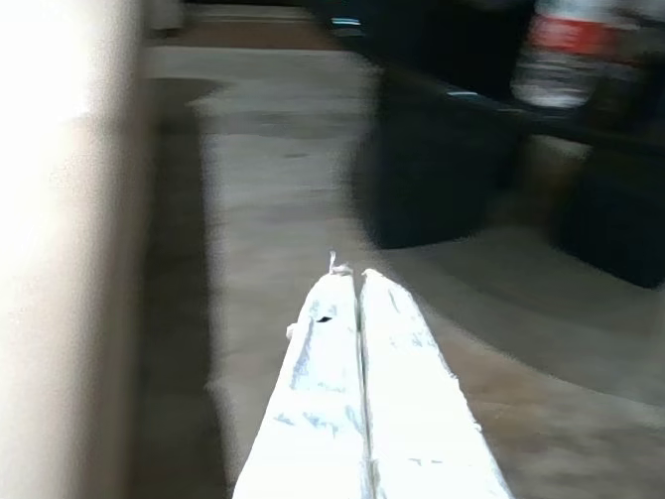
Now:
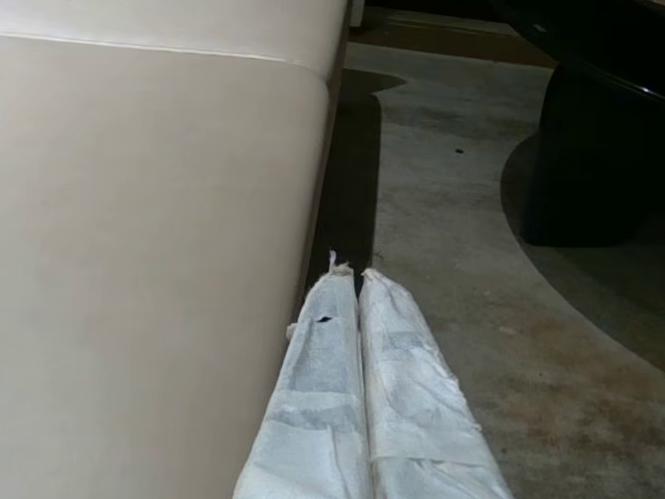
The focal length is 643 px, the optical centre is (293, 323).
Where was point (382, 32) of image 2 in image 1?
[197, 31]
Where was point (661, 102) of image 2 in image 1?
[486, 107]
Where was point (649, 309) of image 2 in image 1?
[507, 300]
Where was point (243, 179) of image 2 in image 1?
[0, 298]
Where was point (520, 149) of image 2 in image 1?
[356, 144]
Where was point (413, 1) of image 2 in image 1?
out of view
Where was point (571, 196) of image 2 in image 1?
[413, 197]
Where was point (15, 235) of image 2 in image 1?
out of view
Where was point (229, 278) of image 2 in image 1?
out of view
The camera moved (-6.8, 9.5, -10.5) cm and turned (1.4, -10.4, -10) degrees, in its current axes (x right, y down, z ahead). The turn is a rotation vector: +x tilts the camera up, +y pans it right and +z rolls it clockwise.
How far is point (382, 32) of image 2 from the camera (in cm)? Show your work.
Same point in image 1: (197, 31)
Lens distortion: small
With the camera's turn undone = (197, 31) rotated by (-1.4, 10.4, 10) degrees = (364, 49)
Shift in x = 364 - 382 = -18 px
Pixels from centre = 364 - 293 = 71 px
Depth = (focal length · move right - pixels from centre · move ahead) / shift = (643 · (-6.8) - 71 · (-10.5)) / (-18) = (-4372.4 - (-745.5)) / (-18) = -3626.9 / (-18) = 201.5 cm
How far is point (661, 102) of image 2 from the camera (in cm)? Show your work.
Same point in image 1: (486, 107)
Lens distortion: small
With the camera's turn undone = (486, 107) rotated by (-1.4, 10.4, 10) degrees = (657, 158)
Shift in y = 158 - 102 = 56 px
Pixels from centre = 158 - 323 = -165 px
Depth = (focal length · move down - pixels from centre · move ahead) / shift = (643 · 9.5 - (-165) · (-10.5)) / 56 = (6108.5 - 1732.5) / 56 = 4376 / 56 = 78.1 cm
